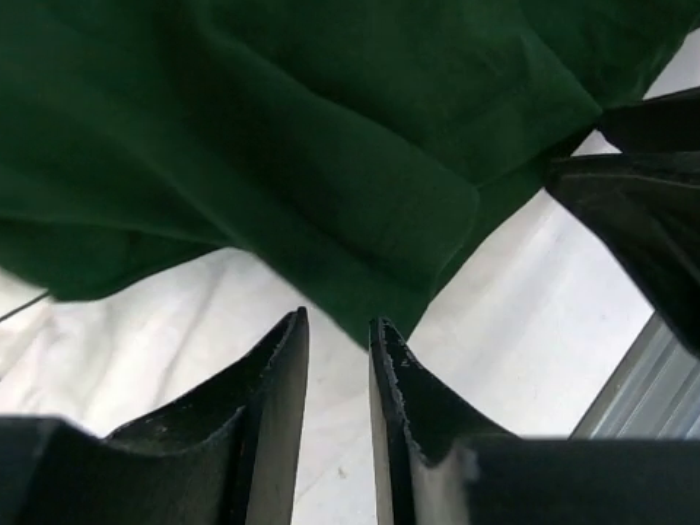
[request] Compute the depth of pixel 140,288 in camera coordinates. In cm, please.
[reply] It's 20.2 centimeters away.
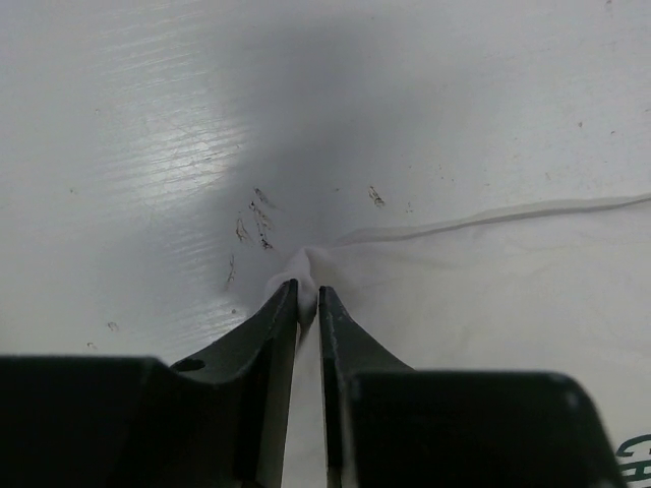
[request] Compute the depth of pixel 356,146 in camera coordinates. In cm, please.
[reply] It's 15.1 centimeters away.
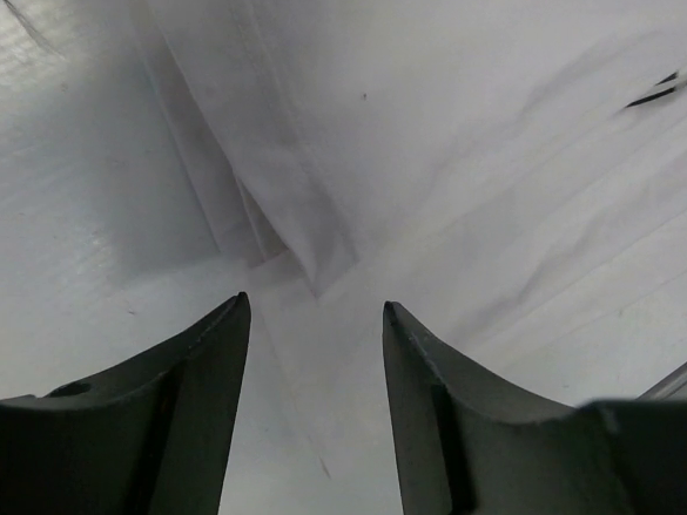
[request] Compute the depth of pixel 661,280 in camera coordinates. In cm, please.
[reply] It's 27.8 centimeters away.
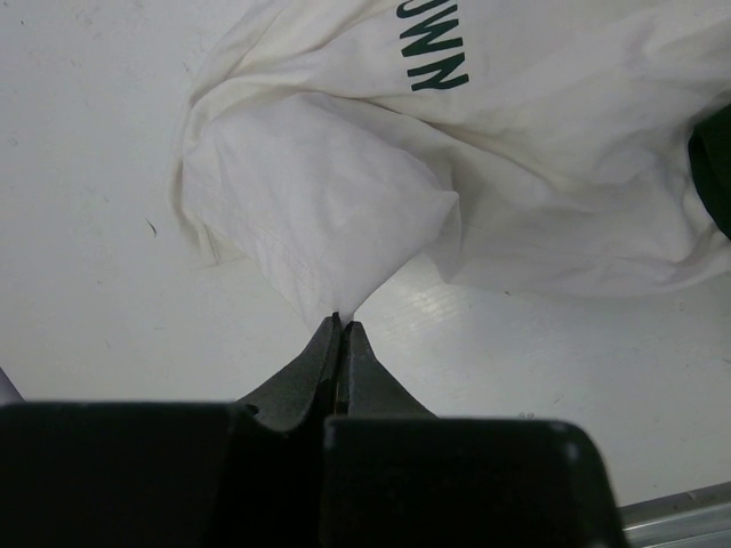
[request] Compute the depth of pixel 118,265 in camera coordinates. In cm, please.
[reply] It's 32.9 centimeters away.
